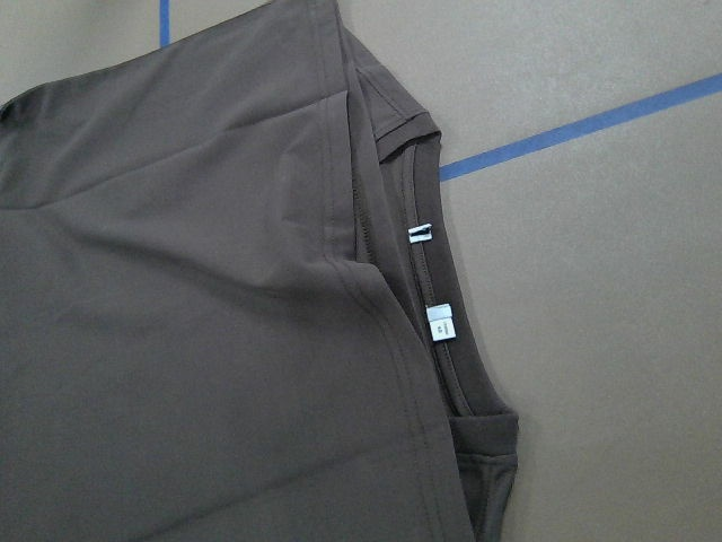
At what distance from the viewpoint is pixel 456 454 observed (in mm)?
256

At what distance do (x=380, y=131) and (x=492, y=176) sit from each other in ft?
0.259

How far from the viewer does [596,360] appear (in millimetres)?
249

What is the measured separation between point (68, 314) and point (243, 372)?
15.7 centimetres

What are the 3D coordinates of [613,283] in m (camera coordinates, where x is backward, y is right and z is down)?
(-0.258, 0.124, 0.007)

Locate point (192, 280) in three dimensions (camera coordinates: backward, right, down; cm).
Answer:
(-34.6, -11.3, 0.7)

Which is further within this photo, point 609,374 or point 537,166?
point 537,166

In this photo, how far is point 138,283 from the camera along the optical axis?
36.1cm

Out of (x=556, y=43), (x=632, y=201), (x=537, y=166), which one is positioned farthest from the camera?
(x=556, y=43)

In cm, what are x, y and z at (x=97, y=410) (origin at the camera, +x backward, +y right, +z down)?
(-33.7, -17.1, 9.1)

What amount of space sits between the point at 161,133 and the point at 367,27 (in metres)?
0.175

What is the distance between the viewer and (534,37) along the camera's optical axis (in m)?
0.320

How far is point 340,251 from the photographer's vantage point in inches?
12.39

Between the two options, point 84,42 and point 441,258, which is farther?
point 84,42

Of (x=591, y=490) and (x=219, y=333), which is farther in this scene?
(x=219, y=333)

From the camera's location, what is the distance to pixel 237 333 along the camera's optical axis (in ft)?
1.050

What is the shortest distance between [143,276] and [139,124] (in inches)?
5.25

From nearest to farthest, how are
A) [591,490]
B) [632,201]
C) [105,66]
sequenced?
[591,490]
[632,201]
[105,66]

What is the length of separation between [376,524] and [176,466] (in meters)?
0.125

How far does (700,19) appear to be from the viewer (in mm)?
287

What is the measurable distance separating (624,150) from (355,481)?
0.734 ft

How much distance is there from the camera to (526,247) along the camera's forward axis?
0.915 ft

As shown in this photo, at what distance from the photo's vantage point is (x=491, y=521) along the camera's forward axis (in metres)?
0.240
